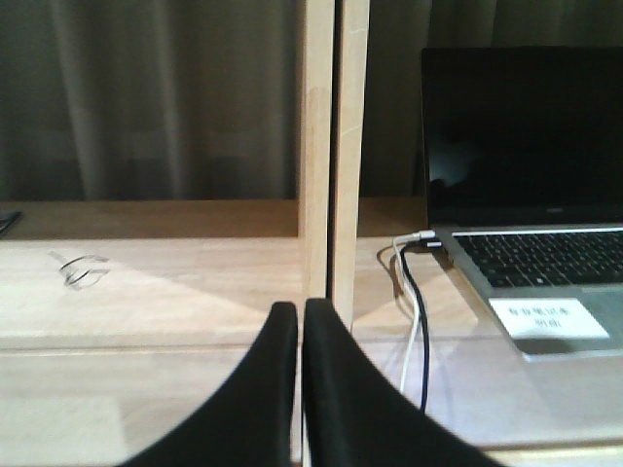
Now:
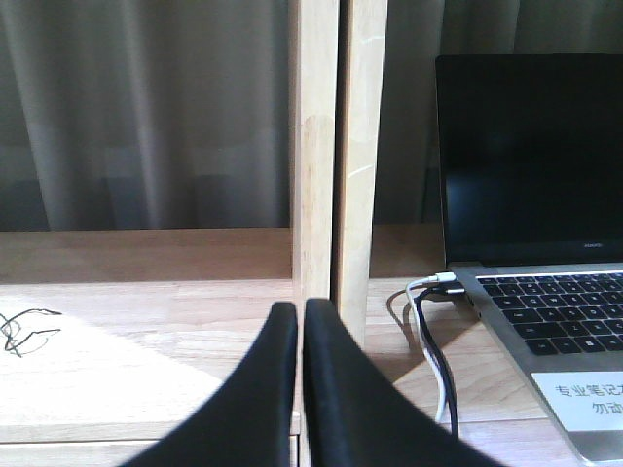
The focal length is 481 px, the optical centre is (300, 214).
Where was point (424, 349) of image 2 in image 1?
[406, 287]
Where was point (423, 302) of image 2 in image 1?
[407, 253]
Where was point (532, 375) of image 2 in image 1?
[490, 301]
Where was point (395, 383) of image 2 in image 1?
[380, 308]
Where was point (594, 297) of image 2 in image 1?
[549, 249]
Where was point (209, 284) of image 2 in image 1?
[228, 240]
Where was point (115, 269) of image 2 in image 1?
[148, 230]
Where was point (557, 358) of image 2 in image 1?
[511, 290]
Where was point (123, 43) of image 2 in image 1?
[152, 38]
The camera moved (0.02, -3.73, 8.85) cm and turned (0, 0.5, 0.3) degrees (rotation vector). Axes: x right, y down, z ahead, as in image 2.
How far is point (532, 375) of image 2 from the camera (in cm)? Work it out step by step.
Same point in image 1: (490, 301)
Lens distortion: small
With the camera's turn undone = (490, 301) rotated by (0, -0.5, -0.3) degrees = (486, 300)
Disparity in y = 300 − 375 = -75 px
Pixels from centre = 300 − 214 = 86 px
Depth = (focal length × move down − pixels from centre × move ahead) ÷ disparity = (481 × (-3.73) − 86 × 8.85) ÷ (-75) = (-1794.13 − 761.1) ÷ (-75) = -2555.23 ÷ (-75) = 34.1 cm
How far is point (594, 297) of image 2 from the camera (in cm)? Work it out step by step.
Same point in image 1: (549, 249)
Lens distortion: small
With the camera's turn undone = (549, 249) rotated by (0, -0.5, -0.3) degrees = (544, 248)
Disparity in x = 544 − 594 = -50 px
Pixels from centre = 544 − 300 = 244 px
Depth = (focal length × move right − pixels from centre × move ahead) ÷ disparity = (481 × 0.02 − 244 × 8.85) ÷ (-50) = (9.62 − 2159.4) ÷ (-50) = -2149.78 ÷ (-50) = 43.0 cm
